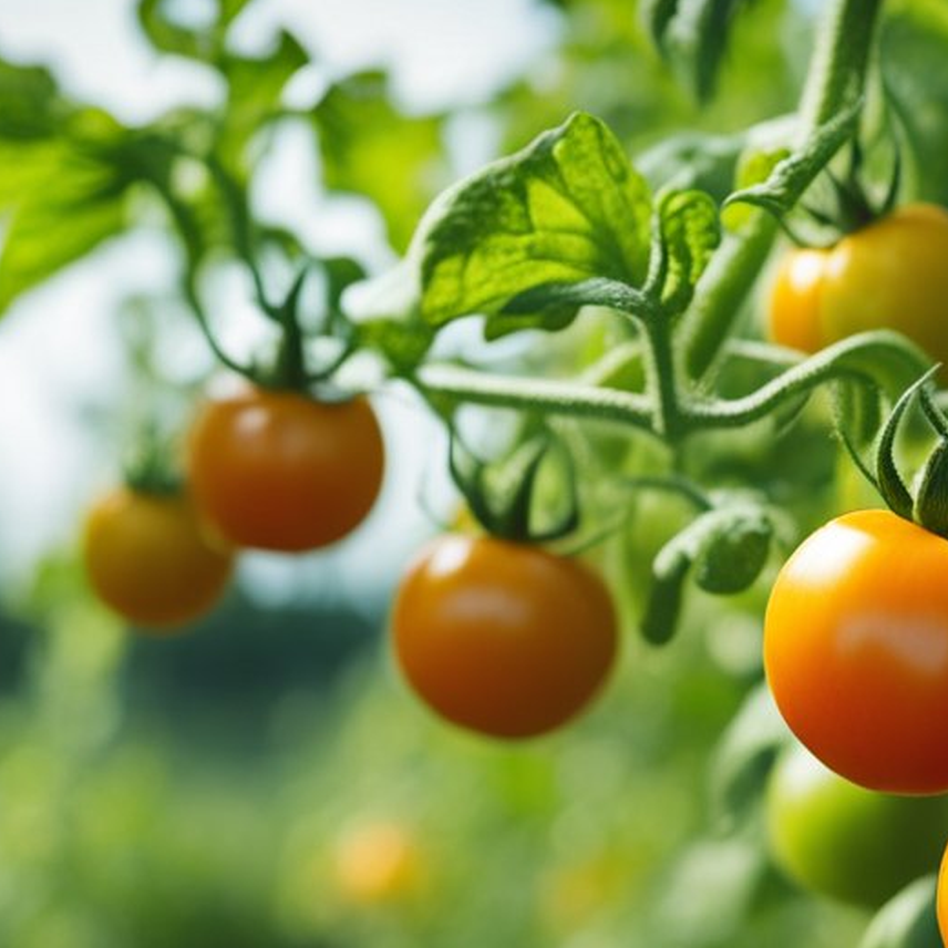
camera to the green unripe tomato seen at x=850, y=830 distance pls
Answer in a sentence.
Answer: Along the camera's viewing axis, the green unripe tomato seen at x=850, y=830 is 48.6 cm out.
camera to the surface at x=516, y=691 distance pls
Answer in a sentence.
Answer: Along the camera's viewing axis, the surface at x=516, y=691 is 49.2 cm out.
camera to the surface at x=826, y=228 distance pls
Answer in a sentence.
Answer: Along the camera's viewing axis, the surface at x=826, y=228 is 48.8 cm out.
